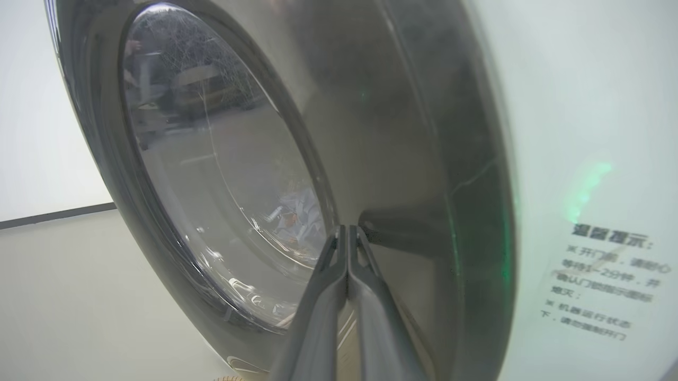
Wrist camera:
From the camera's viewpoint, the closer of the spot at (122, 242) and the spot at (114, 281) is the spot at (114, 281).
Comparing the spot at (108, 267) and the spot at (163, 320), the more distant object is the spot at (108, 267).
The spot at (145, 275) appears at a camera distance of 812 mm.
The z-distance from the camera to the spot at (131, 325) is 640 mm.
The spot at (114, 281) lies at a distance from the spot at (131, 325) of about 250 mm.
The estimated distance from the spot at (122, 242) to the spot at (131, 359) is 545 mm.
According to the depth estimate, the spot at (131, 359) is 553 mm from the camera.
